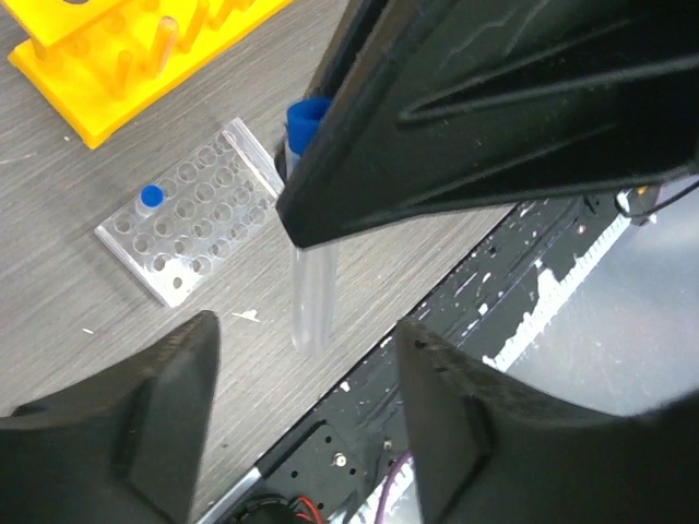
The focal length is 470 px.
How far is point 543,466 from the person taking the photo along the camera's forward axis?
0.056 m

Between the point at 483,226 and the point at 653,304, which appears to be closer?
the point at 483,226

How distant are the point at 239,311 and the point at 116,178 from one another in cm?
13.9

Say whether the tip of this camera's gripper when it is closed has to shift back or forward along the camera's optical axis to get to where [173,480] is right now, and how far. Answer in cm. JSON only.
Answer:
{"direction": "back", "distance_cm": 5.1}

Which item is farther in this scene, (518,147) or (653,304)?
(653,304)

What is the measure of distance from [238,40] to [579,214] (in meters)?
0.436

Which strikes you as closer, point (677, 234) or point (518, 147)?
point (518, 147)

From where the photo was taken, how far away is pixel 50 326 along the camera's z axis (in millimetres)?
313

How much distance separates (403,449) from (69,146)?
0.384 meters

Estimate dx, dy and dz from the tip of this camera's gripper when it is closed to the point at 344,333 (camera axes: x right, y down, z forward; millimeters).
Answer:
(9, 46, 280)

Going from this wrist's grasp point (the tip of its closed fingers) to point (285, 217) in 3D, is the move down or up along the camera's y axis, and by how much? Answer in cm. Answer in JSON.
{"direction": "up", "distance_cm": 2.8}

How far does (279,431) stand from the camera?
0.395 meters

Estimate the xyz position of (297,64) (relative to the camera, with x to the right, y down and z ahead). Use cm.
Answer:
(-4.6, -17.3, 41.1)

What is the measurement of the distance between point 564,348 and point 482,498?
54.9 centimetres

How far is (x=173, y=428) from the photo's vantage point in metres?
0.099

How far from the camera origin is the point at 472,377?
0.095 metres

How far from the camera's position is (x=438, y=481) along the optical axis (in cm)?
10.0

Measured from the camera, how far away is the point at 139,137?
1.131ft

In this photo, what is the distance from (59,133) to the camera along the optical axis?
1.043ft

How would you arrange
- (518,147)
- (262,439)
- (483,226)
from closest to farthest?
(518,147) → (262,439) → (483,226)

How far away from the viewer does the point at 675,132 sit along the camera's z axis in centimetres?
8.8

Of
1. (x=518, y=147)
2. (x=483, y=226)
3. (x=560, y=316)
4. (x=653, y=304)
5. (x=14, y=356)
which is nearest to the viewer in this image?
(x=518, y=147)

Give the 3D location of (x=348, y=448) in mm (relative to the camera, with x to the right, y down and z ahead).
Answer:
(-1, 165, 418)

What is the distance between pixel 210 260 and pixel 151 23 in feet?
0.594

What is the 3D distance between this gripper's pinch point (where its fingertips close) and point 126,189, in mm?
255

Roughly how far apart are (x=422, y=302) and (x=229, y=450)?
22.5 cm

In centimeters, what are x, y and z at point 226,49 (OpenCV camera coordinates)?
(-10.1, -17.4, 38.0)
